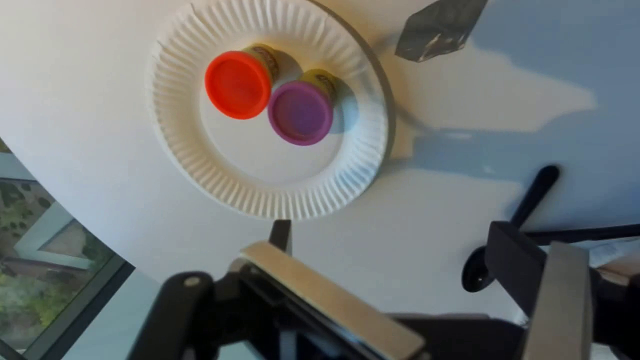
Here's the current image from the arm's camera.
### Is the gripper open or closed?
The gripper is open.

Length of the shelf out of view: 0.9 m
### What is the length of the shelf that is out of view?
The shelf is 0.9 m long.

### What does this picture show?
It shows a gripper over a pale table that holds a paper plate with two lidded tubs on it.

### Estimate the camera's range to the ribbed paper plate located at column 280, row 204. Measure in cm. Digits only.
39.1

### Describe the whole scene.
Two small tubs, one with a red lid and one with a purple lid, sit on a white paper plate on a pale table. A dark shiny scrap and a black spoon-like utensil lie nearby, with the gripper's jaws at the bottom. Part of a window with greenery beyond it shows at the lower left.

### Not the length, the width: how wide is the red-lidded yellow cup located at column 239, row 83 in cm? Digits only.
5.1

### What depth would a depth sensor at the camera report for the dark foil-like scrap located at column 442, row 30 in cm? Digits only.
27.1

